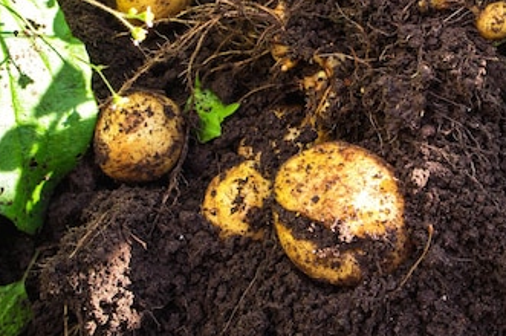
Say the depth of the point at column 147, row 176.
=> The depth is 23.9 inches.
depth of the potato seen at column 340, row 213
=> I'd say 20.7 inches.
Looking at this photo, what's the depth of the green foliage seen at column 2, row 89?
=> 24.1 inches from the camera.
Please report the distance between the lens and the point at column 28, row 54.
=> 24.6 inches.
